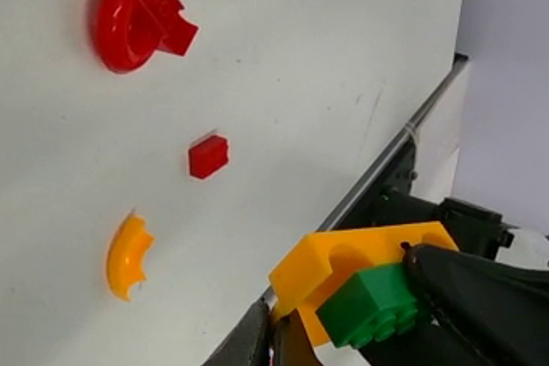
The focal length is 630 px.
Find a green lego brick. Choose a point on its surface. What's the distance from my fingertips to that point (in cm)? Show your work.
Where the fingertips would meet: at (272, 316), depth ≈ 14.9 cm
Green lego brick: at (372, 308), depth ≈ 12.5 cm
Forward = object depth - fingertip depth = 12.5 - 14.9 = -2.4 cm
Right of the fingertips ≈ 2.1 cm
Down from the fingertips ≈ -0.4 cm
Straight-line distance = √(forward² + right² + down²) = √((-2.4)² + 2.1² + (-0.4)²) = 3.2 cm
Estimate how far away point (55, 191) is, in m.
0.266
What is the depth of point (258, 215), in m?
0.440
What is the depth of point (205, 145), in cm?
34.7
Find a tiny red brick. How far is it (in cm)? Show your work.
Pixel: (208, 155)
Edges: (188, 166), (227, 147)
Size in pixels = √((227 - 188)² + (166 - 147)²) = 43 px
Actual size ≈ 2.5 cm
Depth = focal length · actual size / size in pixels = 630 · 2.5 / 43 = 36.6 cm
